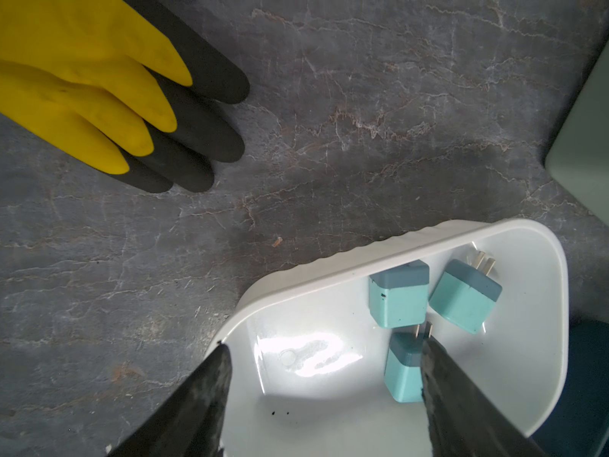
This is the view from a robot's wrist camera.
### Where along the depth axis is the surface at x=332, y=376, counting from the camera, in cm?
approximately 22.2 centimeters

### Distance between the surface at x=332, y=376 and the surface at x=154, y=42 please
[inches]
approximately 9.8 inches

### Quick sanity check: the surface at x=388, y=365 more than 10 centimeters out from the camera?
yep

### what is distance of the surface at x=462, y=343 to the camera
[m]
approximately 0.238 meters

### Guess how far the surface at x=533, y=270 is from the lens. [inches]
approximately 7.1 inches

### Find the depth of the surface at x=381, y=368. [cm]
approximately 22.9 centimeters

